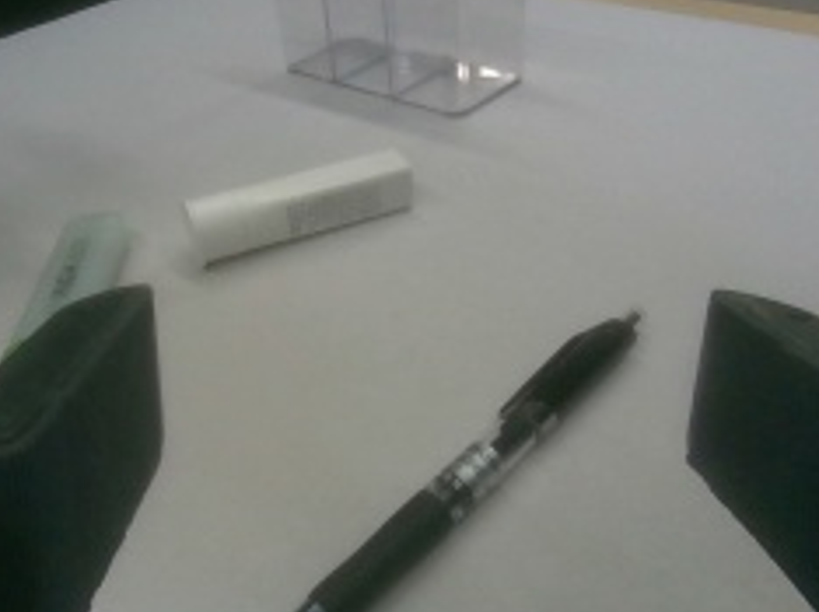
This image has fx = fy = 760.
Question: closest to cam between the pen and the white stick?
1. the white stick
2. the pen
Answer: 2

Question: Give me the width of the white stick, please.
1. 35 mm
2. 73 mm
3. 50 mm
4. 24 mm
Answer: 4

Question: Could you tell me how long the white stick is in the real world?
1. 187 mm
2. 88 mm
3. 400 mm
Answer: 2

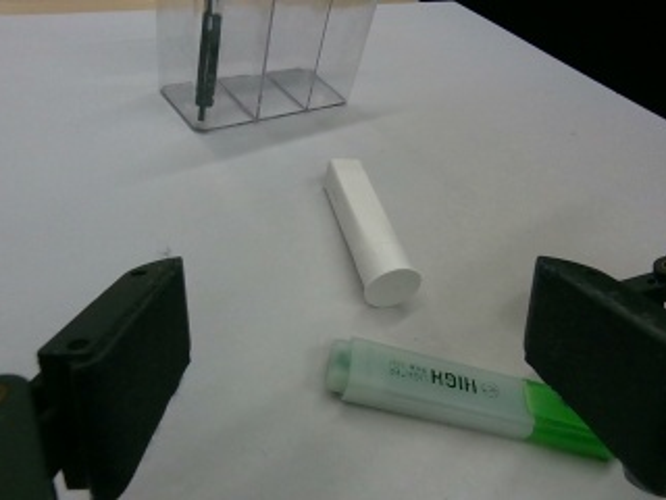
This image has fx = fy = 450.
Question: closest to cam between the tube and the highlighter?
1. the highlighter
2. the tube
Answer: 1

Question: Give me the width of the tube, please. (Unit: mm)
Answer: 24 mm

